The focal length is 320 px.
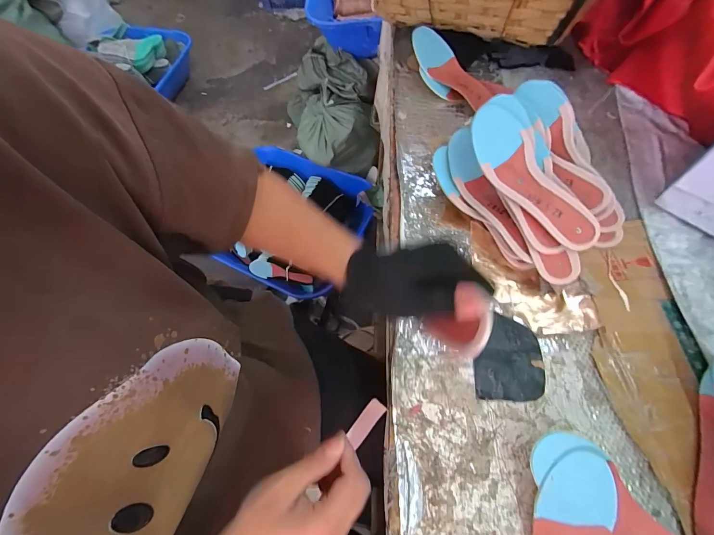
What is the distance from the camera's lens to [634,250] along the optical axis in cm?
42.6

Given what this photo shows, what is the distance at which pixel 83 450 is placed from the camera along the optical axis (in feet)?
0.643

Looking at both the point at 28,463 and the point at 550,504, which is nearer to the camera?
the point at 28,463

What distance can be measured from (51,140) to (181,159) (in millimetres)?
94

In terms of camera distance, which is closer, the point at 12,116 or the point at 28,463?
the point at 12,116

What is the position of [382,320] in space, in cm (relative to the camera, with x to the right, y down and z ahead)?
(7.7, 16.1, 96.7)

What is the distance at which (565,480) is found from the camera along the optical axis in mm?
304

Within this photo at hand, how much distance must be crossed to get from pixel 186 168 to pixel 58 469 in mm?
216

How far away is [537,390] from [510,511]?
0.122m

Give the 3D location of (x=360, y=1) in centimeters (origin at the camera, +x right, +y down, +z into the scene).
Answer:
(1.4, -103.4, 124.1)

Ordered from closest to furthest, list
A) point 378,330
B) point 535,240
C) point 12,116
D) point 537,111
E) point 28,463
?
point 12,116 → point 28,463 → point 535,240 → point 537,111 → point 378,330

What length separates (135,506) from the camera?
21.7 cm

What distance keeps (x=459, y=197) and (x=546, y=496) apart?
348mm

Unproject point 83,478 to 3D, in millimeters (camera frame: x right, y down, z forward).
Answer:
(-169, 131, 198)

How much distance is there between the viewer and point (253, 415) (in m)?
0.354

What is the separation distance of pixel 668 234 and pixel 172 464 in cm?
62.4

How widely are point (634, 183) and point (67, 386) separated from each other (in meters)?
0.687

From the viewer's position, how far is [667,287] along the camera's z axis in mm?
402

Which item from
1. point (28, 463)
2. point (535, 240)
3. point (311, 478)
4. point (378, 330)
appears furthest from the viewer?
point (378, 330)

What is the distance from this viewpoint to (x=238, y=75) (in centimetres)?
185.9

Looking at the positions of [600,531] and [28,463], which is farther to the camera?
[600,531]

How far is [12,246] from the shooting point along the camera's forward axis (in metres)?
0.159

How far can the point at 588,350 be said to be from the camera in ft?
1.237
